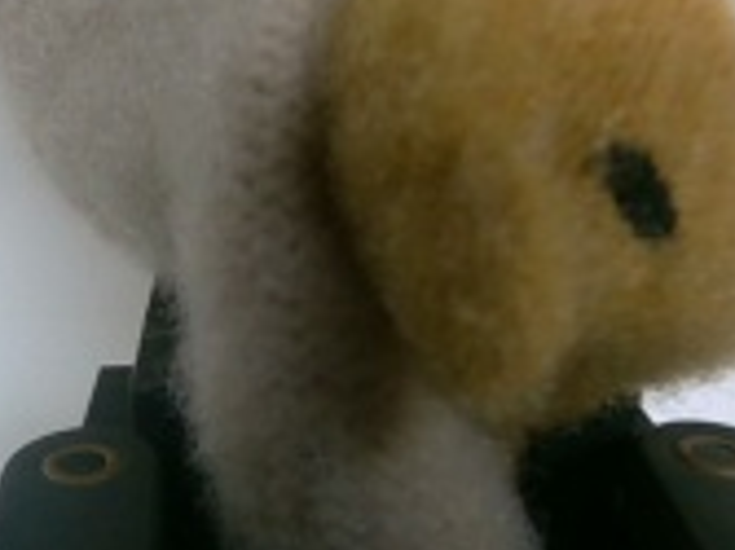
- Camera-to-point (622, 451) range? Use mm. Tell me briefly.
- About 82mm.
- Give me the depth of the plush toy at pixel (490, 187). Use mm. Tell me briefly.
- Close to 67mm.
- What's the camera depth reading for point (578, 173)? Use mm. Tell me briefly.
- Roughly 66mm from the viewpoint.
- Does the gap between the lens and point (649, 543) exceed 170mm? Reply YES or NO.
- NO.
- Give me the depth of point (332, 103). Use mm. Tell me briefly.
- I'd say 69mm.
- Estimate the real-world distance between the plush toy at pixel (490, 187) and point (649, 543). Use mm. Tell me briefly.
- Roughly 30mm in a straight line.
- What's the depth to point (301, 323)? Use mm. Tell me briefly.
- 71mm or so.
